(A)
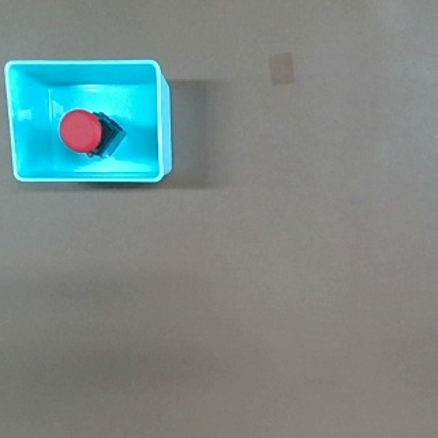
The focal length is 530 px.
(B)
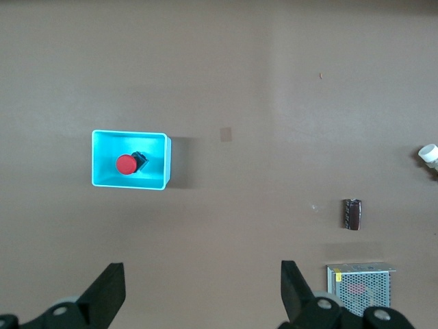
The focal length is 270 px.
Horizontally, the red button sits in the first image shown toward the left.
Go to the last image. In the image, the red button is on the left.
